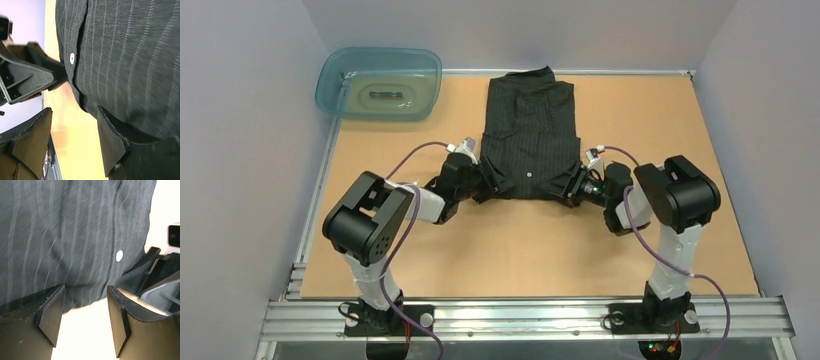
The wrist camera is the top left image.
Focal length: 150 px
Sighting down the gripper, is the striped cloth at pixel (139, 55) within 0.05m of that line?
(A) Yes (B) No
B
